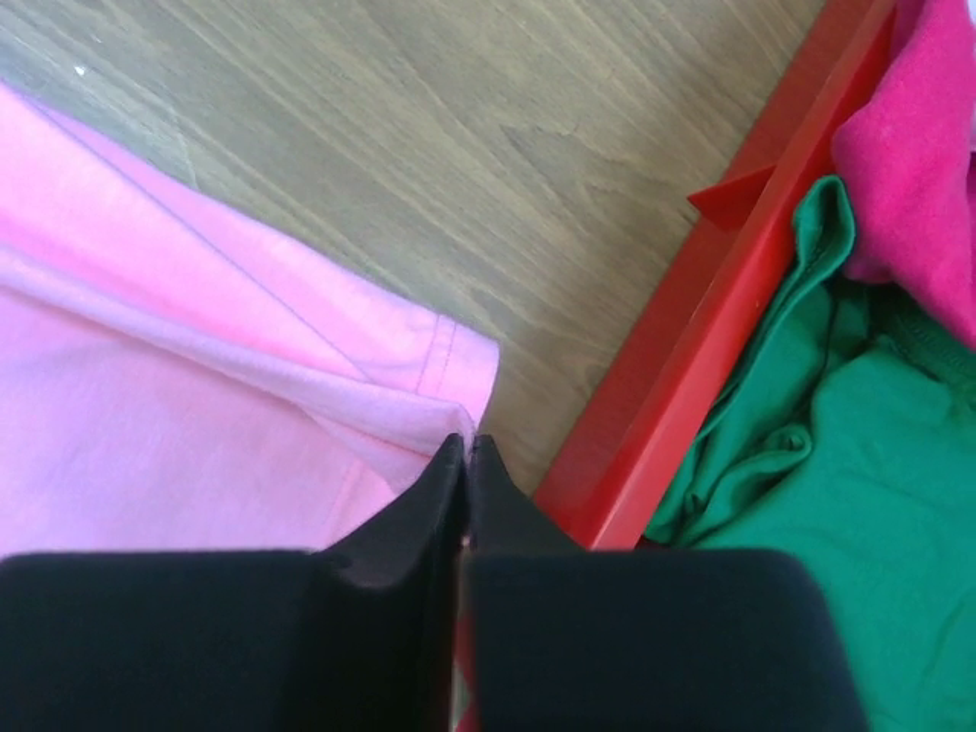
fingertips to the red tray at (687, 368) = 6.9 centimeters
